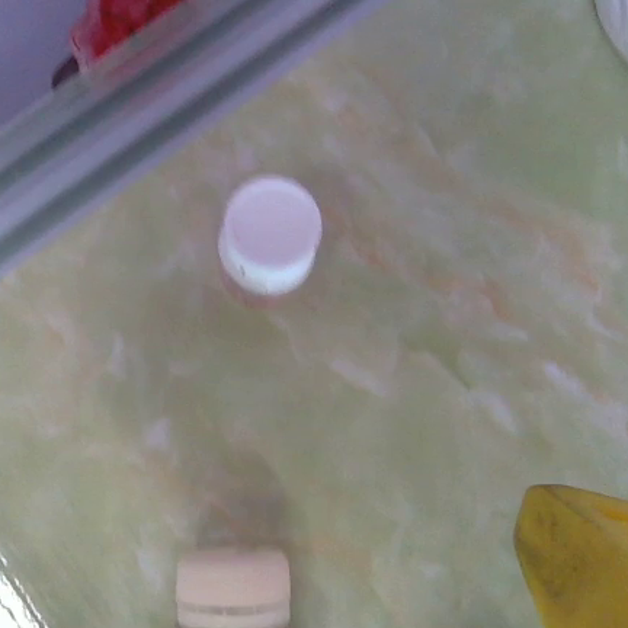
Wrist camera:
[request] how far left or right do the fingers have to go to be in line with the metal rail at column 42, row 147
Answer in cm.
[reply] left by 7.3
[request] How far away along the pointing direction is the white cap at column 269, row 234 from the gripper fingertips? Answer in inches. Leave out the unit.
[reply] 2.7
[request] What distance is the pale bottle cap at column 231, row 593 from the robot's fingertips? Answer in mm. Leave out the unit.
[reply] 74
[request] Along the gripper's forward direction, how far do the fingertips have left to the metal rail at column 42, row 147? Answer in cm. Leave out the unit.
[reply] 14.0
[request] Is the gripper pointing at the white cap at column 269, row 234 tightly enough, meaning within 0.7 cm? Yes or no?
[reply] no
